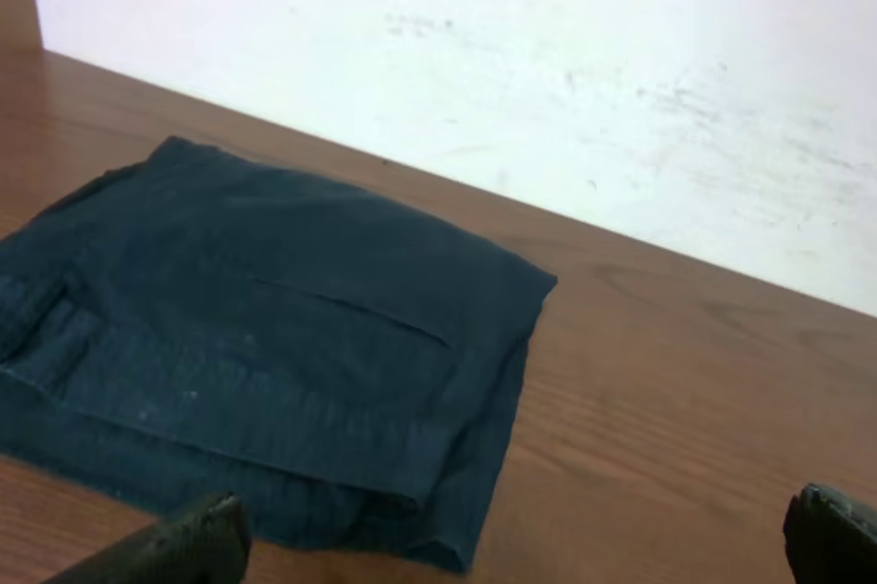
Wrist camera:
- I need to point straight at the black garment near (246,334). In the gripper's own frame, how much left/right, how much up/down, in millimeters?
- left: 129 mm and down: 55 mm
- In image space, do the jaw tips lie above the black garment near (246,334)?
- no
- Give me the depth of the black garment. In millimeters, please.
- 271 mm
